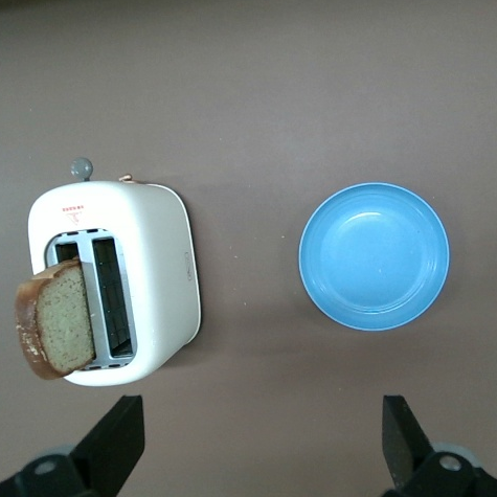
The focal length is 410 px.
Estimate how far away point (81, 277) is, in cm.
42.8
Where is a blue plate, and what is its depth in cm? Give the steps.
Pixel: (374, 253)
Edges: (299, 256), (448, 256)
Span in the image = 448 − 299 = 149 px
Physical span ≈ 19.5 cm
Depth = focal length × physical span ÷ span in the image = 410 × 19.5 ÷ 149 = 53.7 cm
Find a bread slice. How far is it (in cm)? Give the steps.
Pixel: (50, 303)
Edges: (45, 270), (61, 376)
Span in the image = √((61 − 45)² + (376 − 270)²) = 107 px
Physical span ≈ 10.3 cm
Depth = focal length × physical span ÷ span in the image = 410 × 10.3 ÷ 107 = 39.5 cm
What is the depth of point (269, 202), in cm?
56.2
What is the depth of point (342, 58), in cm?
53.6
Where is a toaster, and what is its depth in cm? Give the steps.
Pixel: (127, 230)
Edges: (100, 181), (133, 381)
Span in the image = √((133 − 100)² + (381 − 181)²) = 203 px
Physical span ≈ 21.4 cm
Depth = focal length × physical span ÷ span in the image = 410 × 21.4 ÷ 203 = 43.2 cm
